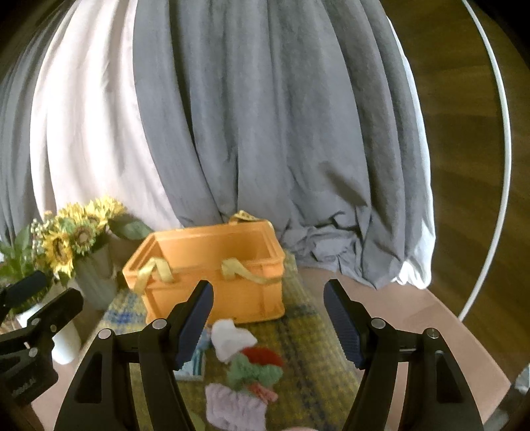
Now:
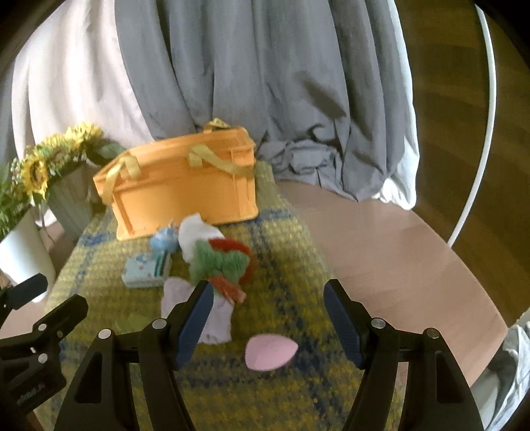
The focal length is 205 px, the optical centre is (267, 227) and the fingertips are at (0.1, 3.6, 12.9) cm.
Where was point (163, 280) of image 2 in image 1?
[202, 380]
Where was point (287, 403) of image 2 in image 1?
out of view
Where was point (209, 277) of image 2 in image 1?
[247, 382]
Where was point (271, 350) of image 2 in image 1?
out of view
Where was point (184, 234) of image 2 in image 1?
[216, 334]
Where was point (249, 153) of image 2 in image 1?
[279, 264]
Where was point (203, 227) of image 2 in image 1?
[235, 330]
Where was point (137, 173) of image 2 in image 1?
[169, 278]
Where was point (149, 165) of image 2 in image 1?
[181, 272]
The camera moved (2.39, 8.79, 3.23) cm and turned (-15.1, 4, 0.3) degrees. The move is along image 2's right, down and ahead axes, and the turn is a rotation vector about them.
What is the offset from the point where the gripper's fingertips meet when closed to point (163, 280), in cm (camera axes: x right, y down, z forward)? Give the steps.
Same point in image 1: (202, 380)
Lens distortion: too large to triangulate
Depth ≈ 24.6 cm
Right of the camera ≈ -14.2 cm
Down from the camera ≈ 7.2 cm
From the fingertips = (right, down, depth) - fingertips = (-14.2, 7.2, 24.6) - (0.1, 3.6, 12.9) = (-14.3, 3.6, 11.7) cm
Would closing now pinch that exact spot? no
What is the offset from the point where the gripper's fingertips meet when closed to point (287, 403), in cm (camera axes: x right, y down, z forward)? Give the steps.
Same point in image 1: out of view, so can't triangulate
Depth ≈ 14.1 cm
Right of the camera ≈ 1.9 cm
Down from the camera ≈ 16.8 cm
From the fingertips = (right, down, depth) - fingertips = (1.9, 16.8, 14.1) - (0.1, 3.6, 12.9) = (1.8, 13.2, 1.2) cm
Would closing now pinch that exact spot? no
